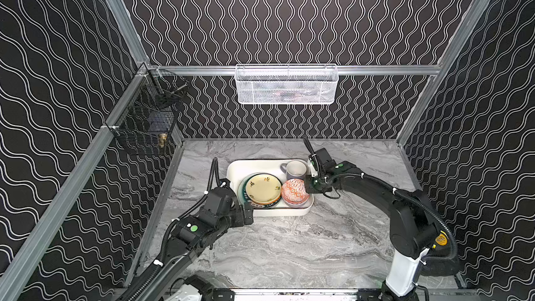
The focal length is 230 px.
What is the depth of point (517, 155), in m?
0.632
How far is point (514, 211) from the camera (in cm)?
64.3
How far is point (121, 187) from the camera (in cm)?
80.6
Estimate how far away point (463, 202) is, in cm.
83.0
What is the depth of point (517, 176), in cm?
63.3
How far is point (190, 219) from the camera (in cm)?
54.1
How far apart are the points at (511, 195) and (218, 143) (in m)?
1.136
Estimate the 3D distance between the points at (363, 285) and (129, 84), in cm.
110.1
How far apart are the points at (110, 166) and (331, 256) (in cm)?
82.0
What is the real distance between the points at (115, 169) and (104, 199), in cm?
10.6
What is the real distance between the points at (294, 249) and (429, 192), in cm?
66.4
